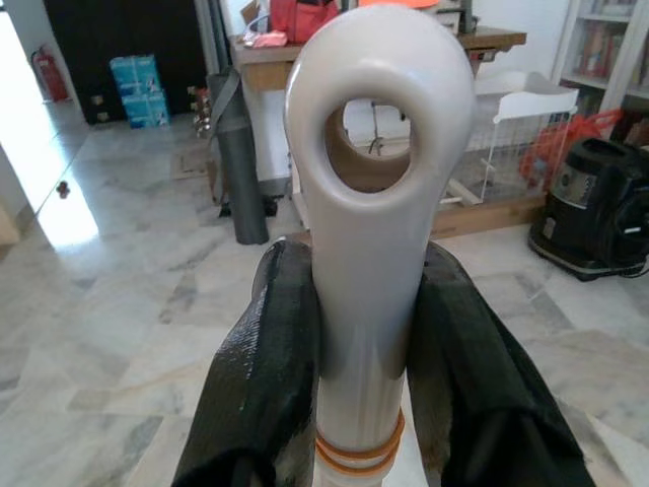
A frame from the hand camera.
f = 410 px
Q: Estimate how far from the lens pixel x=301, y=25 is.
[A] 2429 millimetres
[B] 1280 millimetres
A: [B] 1280 millimetres
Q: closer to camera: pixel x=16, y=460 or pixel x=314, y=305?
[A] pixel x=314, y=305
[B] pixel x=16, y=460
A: [A] pixel x=314, y=305
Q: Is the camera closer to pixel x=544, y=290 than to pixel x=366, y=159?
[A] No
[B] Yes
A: [A] No
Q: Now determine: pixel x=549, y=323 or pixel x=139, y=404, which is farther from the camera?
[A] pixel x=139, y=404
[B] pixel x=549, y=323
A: [B] pixel x=549, y=323
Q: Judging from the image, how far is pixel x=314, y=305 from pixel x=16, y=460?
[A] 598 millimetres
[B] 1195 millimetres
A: [B] 1195 millimetres
